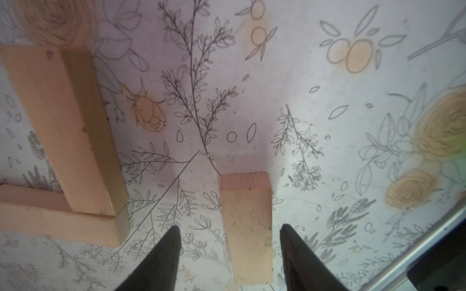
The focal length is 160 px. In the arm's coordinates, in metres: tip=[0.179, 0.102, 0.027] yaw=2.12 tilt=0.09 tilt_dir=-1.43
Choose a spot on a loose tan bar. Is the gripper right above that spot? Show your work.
Loose tan bar: pixel (247, 213)
Going straight down, the gripper lands at: (232, 227)
Offset right in the picture ≈ 0.009 m
Offset up in the picture ≈ 0.011 m
Picture right, in the arm's axes = (cos(yaw), sin(yaw)) = (cos(2.12), sin(2.12)) = (-0.522, 0.853)
Picture up, in the arm's axes = (-sin(yaw), cos(yaw)) = (-0.853, -0.522)
Move = offset right × picture right + offset up × picture up = 0.009 × (-0.522, 0.853) + 0.011 × (-0.853, -0.522) = (-0.014, 0.002) m
New position = tip + move = (0.179, 0.102) + (-0.014, 0.002) = (0.165, 0.104) m
Length of the move = √((-0.014)² + 0.002²) = 0.014 m
Lined up (within 0.02 m)? 0.014 < 0.02, so yes
